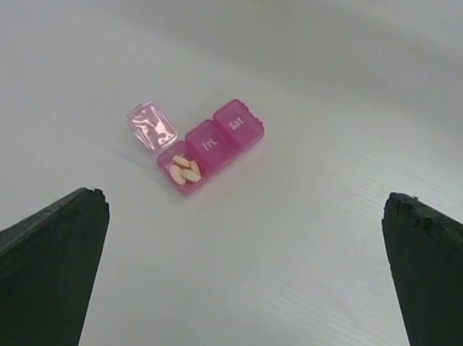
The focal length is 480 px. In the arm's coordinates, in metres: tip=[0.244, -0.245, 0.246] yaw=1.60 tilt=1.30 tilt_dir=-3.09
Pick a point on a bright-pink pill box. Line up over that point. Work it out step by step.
Bright-pink pill box: at (222, 138)
Spot straight below the gripper: (264, 292)
Error right in the image ≈ -0.032 m
Error up in the image ≈ 0.117 m
Image right, in the arm's axes = (cos(yaw), sin(yaw)) = (cos(1.60), sin(1.60)) = (-0.029, 1.000)
Image up, in the arm's axes = (-sin(yaw), cos(yaw)) = (-1.000, -0.029)
Move = error right * image right + error up * image up = -0.032 * (-0.029, 1.000) + 0.117 * (-1.000, -0.029) = (-0.116, -0.035) m
Target = tip + move = (0.244, -0.245) + (-0.116, -0.035) = (0.128, -0.280) m
Length of the move = sqrt((-0.116)^2 + (-0.035)^2) = 0.121 m
Lined up before the move (within 0.02 m)? 0.121 >= 0.02, so no
